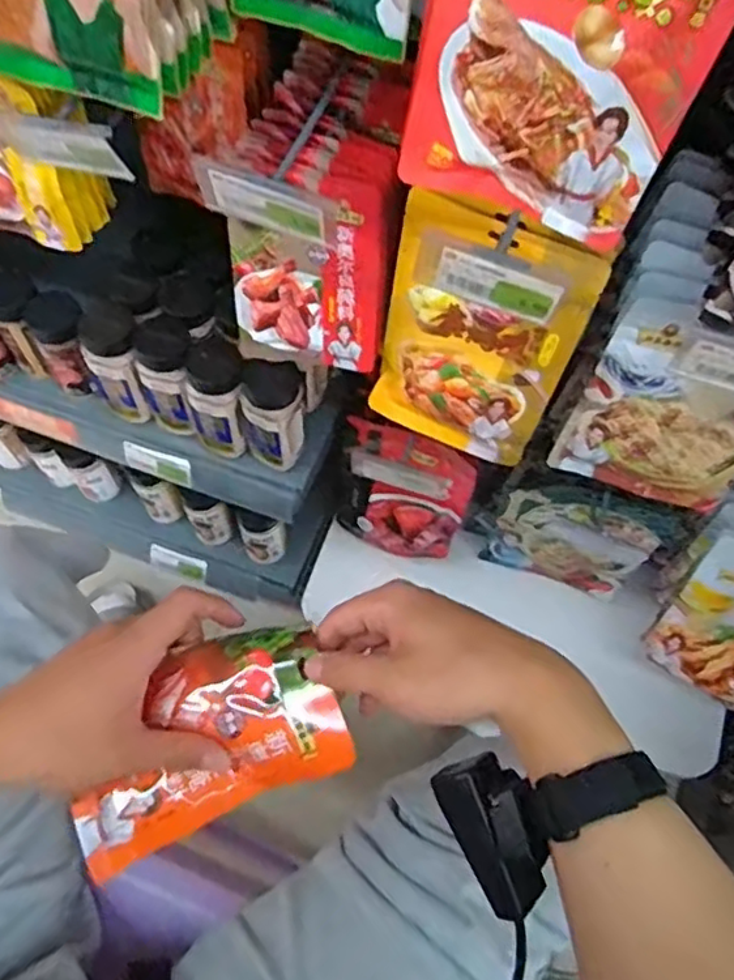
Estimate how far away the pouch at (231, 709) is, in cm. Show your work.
Endpoints: (73, 822), (338, 698)
Physical size ≈ 17.5 cm
Apparent size = √((338 − 73)² + (822 − 698)²) = 293 px
Focal length ≈ 730 px
Depth = focal length × physical size / apparent size = 730 × 17.5 / 293 = 43.6 cm
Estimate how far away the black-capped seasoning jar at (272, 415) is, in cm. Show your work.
Endpoints: (277, 362), (277, 470)
Physical size ≈ 11.3 cm
Apparent size = 470 − 362 = 108 px
Depth = focal length × physical size / apparent size = 730 × 11.3 / 108 = 76.4 cm
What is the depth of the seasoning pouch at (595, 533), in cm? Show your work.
Endpoints: (498, 495), (671, 549)
Physical size ≈ 22.1 cm
Apparent size = √((671 − 498)² + (549 − 495)²) = 181 px
Depth = focal length × physical size / apparent size = 730 × 22.1 / 181 = 89.1 cm
